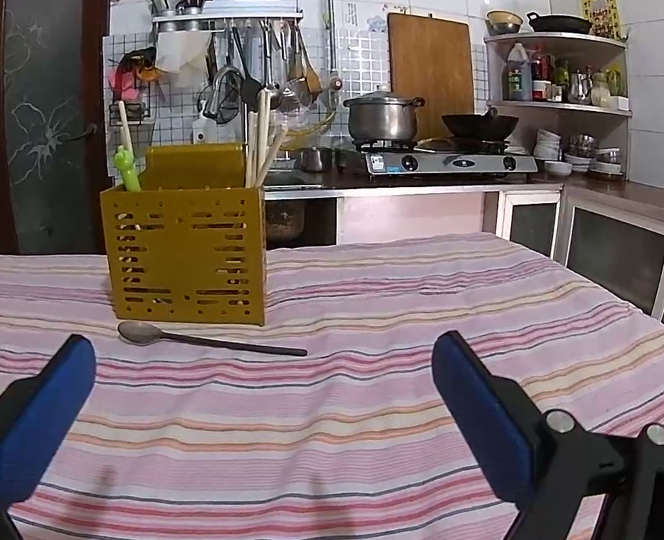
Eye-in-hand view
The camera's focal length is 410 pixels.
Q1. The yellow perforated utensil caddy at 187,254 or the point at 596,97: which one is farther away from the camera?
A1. The point at 596,97

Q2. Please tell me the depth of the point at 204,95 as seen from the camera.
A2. ~5 ft

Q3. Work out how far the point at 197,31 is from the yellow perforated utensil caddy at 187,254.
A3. ~4 ft

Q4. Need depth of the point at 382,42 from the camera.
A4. ~5 ft

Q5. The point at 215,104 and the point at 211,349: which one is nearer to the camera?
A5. The point at 211,349

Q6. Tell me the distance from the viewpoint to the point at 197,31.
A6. ~4 ft

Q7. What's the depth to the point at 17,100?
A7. ~4 ft

